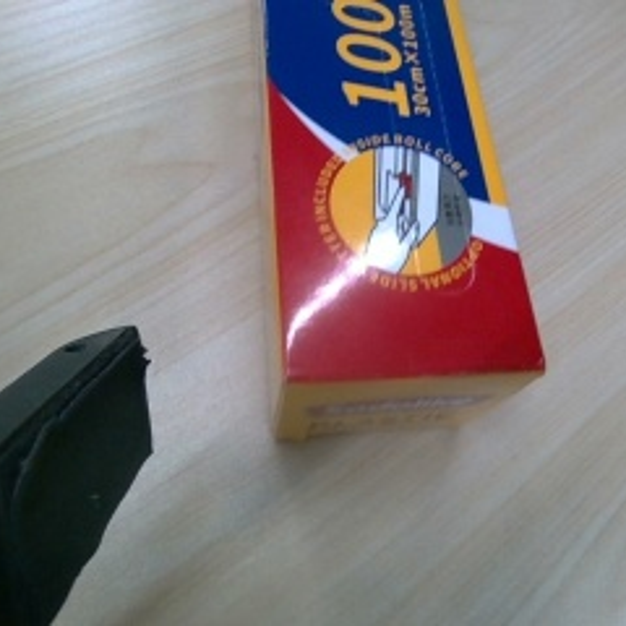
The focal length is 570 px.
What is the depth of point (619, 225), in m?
0.20
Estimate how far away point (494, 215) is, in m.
0.13
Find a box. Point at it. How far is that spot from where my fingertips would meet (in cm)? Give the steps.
Where the fingertips would meet: at (392, 350), depth ≈ 11.4 cm
Box: at (402, 340), depth ≈ 11.4 cm
Ahead = object depth - fingertip depth = 11.4 - 11.4 = 0.0 cm
Right of the fingertips ≈ 0.2 cm
Down from the fingertips ≈ -0.2 cm
Straight-line distance = sqrt(ahead^2 + right^2 + down^2) = sqrt(0.0^2 + 0.2^2 + (-0.2)^2) = 0.3 cm
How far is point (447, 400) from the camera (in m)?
0.13
